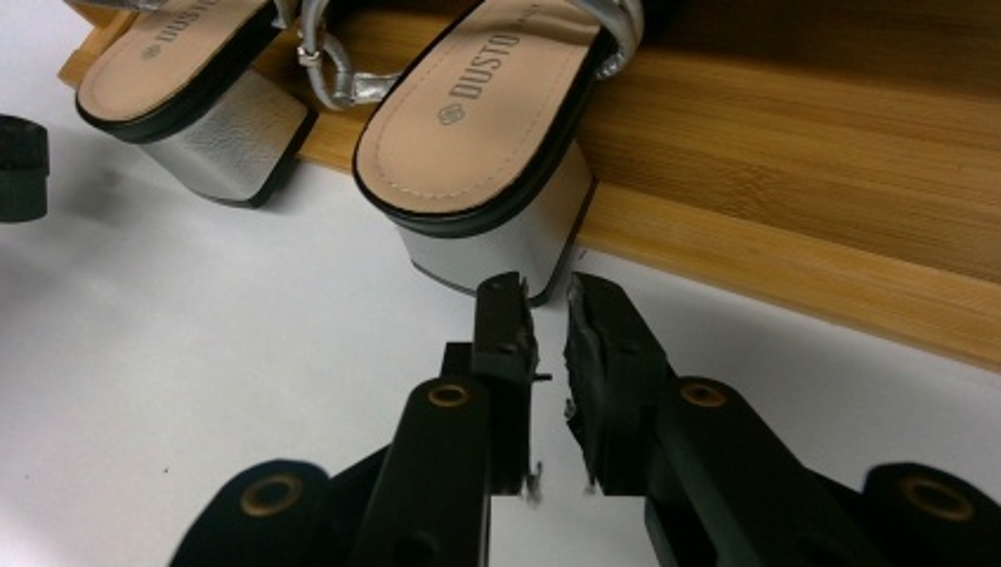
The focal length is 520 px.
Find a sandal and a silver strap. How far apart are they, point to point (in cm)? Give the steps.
Sandal: pixel (470, 166), depth ≈ 12.8 cm
Silver strap: pixel (345, 88), depth ≈ 19.7 cm
Gap in the image plane ≈ 6.9 cm
Depth gap = 19.7 - 12.8 = 6.9 cm
Total distance = √(gap in the image plane² + depth gap²) = √(6.9² + 6.9²) = 9.8 cm
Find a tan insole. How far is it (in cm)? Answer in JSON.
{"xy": [454, 135], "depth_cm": 13.3}
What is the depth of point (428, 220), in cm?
12.7
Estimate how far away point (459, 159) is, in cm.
13.0
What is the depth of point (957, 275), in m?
0.135
